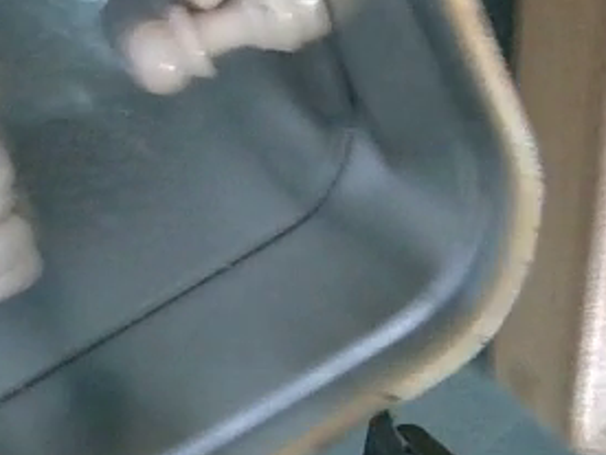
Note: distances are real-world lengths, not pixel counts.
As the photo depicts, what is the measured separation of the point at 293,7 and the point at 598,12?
48mm

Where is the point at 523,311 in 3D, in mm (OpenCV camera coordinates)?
(38, 14, 158)

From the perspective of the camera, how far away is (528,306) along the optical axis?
15.6 centimetres

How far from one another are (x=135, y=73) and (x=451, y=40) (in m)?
0.052

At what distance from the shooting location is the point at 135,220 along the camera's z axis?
138 millimetres

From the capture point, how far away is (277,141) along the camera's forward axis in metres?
0.139

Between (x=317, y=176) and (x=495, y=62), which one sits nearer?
(x=495, y=62)

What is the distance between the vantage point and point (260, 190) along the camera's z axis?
5.53 inches

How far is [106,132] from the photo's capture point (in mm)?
128

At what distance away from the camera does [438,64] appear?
0.094 m

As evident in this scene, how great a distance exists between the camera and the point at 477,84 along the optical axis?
9.0 cm

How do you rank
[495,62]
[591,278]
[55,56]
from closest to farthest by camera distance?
[495,62] → [55,56] → [591,278]

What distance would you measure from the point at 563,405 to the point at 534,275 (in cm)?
2.1

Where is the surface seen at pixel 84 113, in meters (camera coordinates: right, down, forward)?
(-0.033, -0.017, 0.125)

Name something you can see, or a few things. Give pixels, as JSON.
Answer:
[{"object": "gold-tan tin", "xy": [433, 75]}]

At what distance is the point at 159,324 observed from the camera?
0.464 feet

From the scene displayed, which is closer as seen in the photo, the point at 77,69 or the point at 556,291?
the point at 77,69
